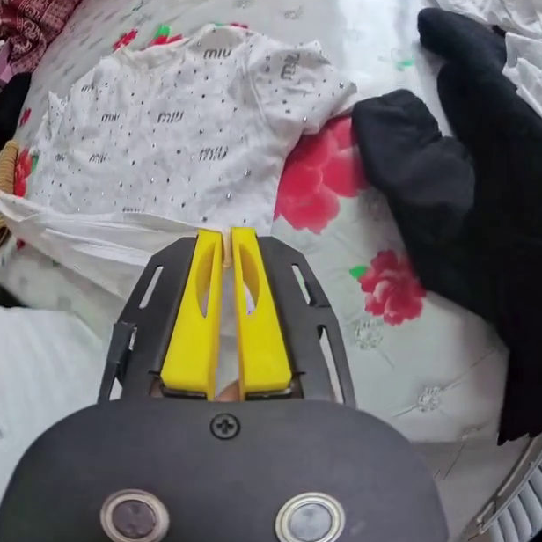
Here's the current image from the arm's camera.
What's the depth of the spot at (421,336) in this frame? About 23.6 centimeters.
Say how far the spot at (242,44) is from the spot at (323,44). About 11.7 centimeters.
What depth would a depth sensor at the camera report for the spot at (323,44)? About 25.5 centimeters.
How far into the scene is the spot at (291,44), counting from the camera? About 26.2 centimeters.
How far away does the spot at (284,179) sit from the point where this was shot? About 26.4 centimeters.
